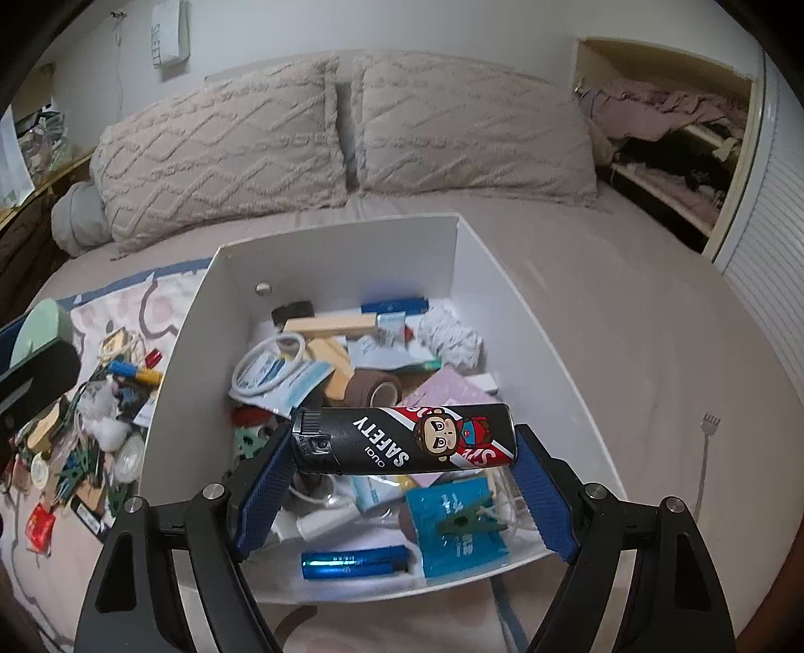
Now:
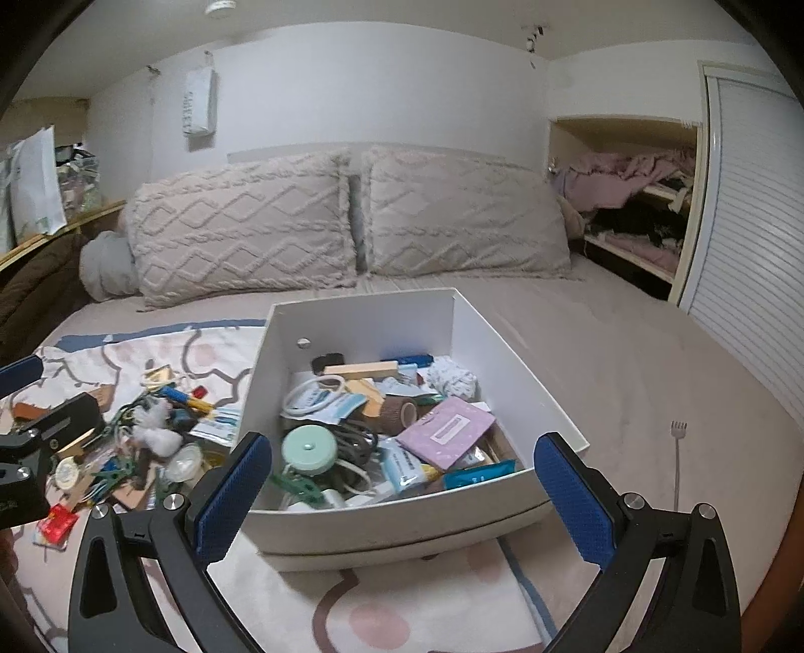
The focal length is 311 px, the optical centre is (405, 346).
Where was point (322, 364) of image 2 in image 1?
[284, 316]
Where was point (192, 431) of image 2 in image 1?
[137, 417]
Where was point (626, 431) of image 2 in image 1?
[656, 420]
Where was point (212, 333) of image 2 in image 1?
[169, 281]
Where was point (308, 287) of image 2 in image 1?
[290, 209]
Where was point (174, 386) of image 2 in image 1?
[124, 356]
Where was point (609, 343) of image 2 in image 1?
[642, 296]
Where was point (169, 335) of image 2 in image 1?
[128, 290]
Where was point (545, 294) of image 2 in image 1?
[569, 224]
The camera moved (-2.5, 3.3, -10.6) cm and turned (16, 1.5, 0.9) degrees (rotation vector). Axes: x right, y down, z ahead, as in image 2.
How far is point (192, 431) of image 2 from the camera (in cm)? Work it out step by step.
Same point in image 1: (137, 417)
Lens distortion: too large to triangulate
Depth ≈ 28.7 cm
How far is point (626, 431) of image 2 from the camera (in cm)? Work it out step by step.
Same point in image 1: (656, 420)
Lens distortion: too large to triangulate
Depth ≈ 34.9 cm
